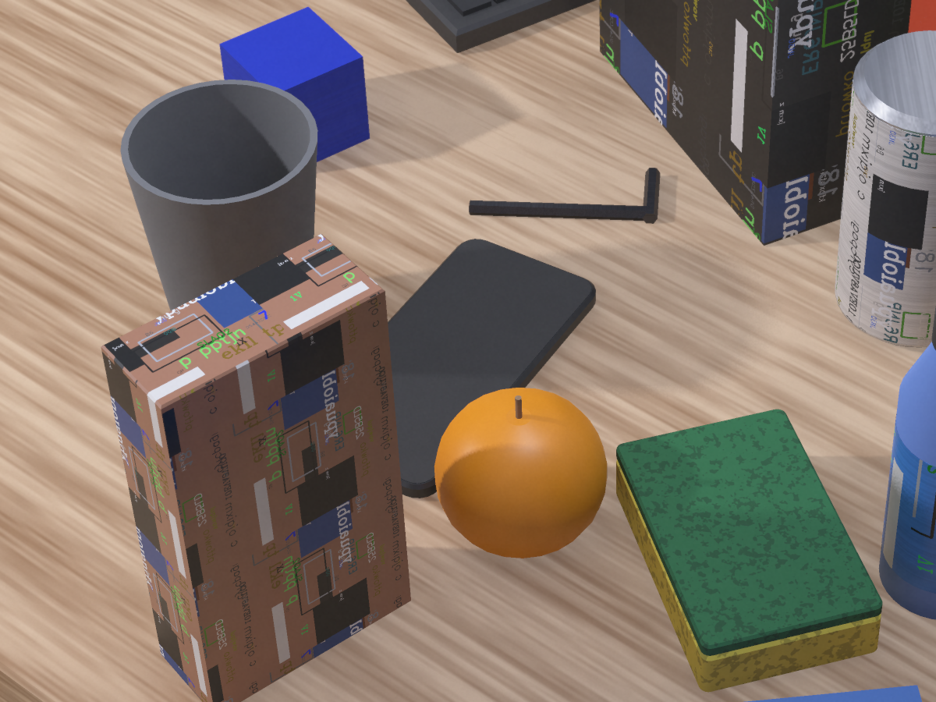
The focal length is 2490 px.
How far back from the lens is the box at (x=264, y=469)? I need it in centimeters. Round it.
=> about 86 cm
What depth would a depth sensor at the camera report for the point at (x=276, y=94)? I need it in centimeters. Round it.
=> about 101 cm
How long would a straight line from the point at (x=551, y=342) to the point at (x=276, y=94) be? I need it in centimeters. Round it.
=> about 16 cm
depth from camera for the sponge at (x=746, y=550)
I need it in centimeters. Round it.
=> about 93 cm
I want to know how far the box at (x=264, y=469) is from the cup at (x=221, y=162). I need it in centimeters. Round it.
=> about 22 cm
